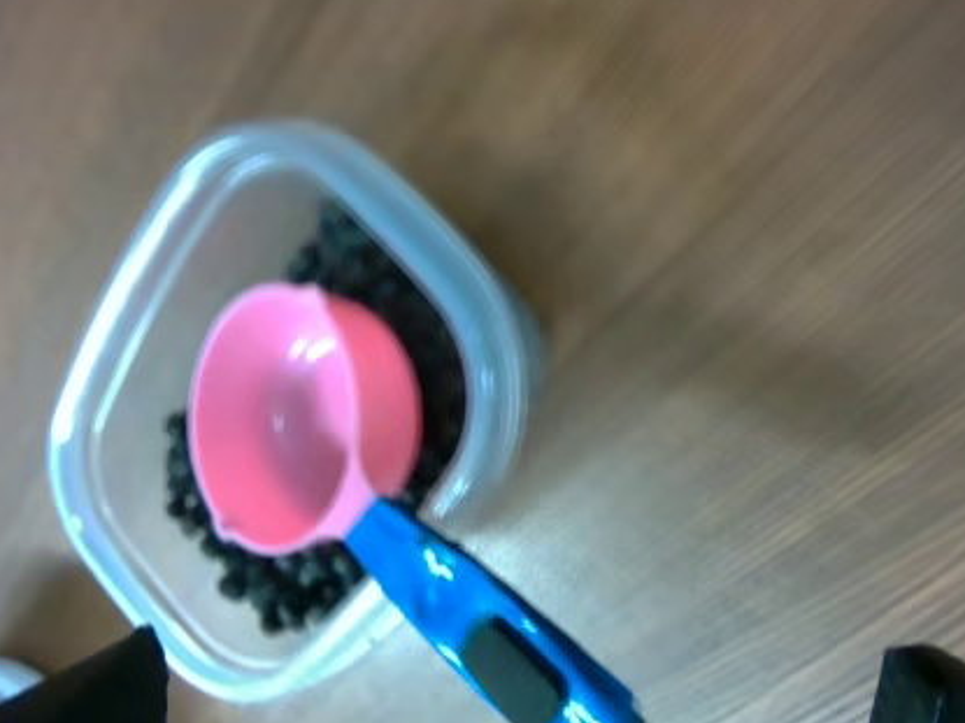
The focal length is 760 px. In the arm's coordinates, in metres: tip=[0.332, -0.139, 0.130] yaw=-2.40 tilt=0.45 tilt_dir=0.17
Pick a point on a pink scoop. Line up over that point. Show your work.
Pink scoop: pixel (303, 401)
Where the gripper would land: (713, 438)
Offset right in the image: about -0.115 m
Offset up in the image: about 0.009 m
Image right, in the arm's axes = (cos(yaw), sin(yaw)) = (cos(-2.40), sin(-2.40)) = (-0.737, -0.675)
Image up, in the arm's axes = (-sin(yaw), cos(yaw)) = (0.675, -0.737)
Move = offset right * image right + offset up * image up = -0.115 * (-0.737, -0.675) + 0.009 * (0.675, -0.737) = (0.091, 0.071) m
Target = tip + move = (0.332, -0.139) + (0.091, 0.071) = (0.423, -0.068) m
Length of the move = sqrt(0.091^2 + 0.071^2) = 0.115 m
Lined up before moving (within 0.02 m)? 0.115 >= 0.02, so no
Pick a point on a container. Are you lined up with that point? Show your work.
Container: pixel (231, 217)
Where the gripper would land: (713, 438)
Offset right in the image: about -0.123 m
Offset up in the image: about 0.063 m
Image right, in the arm's axes = (cos(yaw), sin(yaw)) = (cos(-2.40), sin(-2.40)) = (-0.737, -0.675)
Image up, in the arm's axes = (-sin(yaw), cos(yaw)) = (0.675, -0.737)
Move = offset right * image right + offset up * image up = -0.123 * (-0.737, -0.675) + 0.063 * (0.675, -0.737) = (0.133, 0.037) m
Target = tip + move = (0.332, -0.139) + (0.133, 0.037) = (0.465, -0.102) m
Length of the move = sqrt(0.133^2 + 0.037^2) = 0.138 m
Lined up (within 0.02 m)? 0.138 >= 0.02, so no
